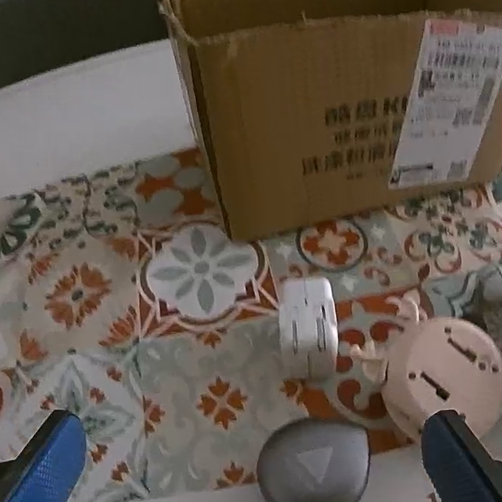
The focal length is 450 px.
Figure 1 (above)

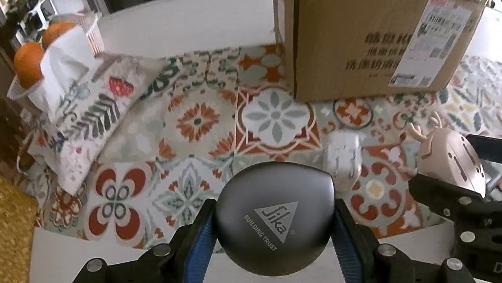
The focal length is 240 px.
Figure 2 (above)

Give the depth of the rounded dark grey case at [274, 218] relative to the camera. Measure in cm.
In this image, the depth of the rounded dark grey case at [274, 218] is roughly 9.8 cm.
